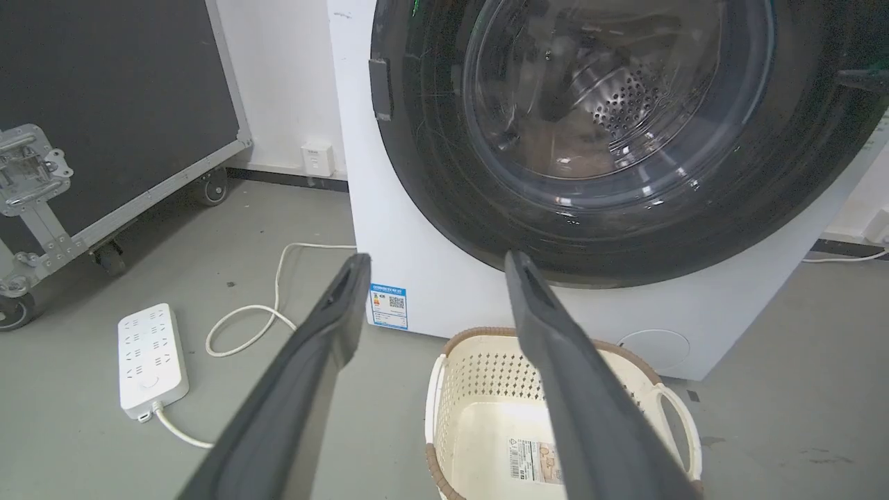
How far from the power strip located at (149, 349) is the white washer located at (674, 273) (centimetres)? ~88.7 centimetres
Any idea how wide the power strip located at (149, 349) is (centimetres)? ~11.1 centimetres
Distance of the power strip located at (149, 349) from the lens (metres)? ~0.618 metres
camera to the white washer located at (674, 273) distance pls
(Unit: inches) ~16.6 inches
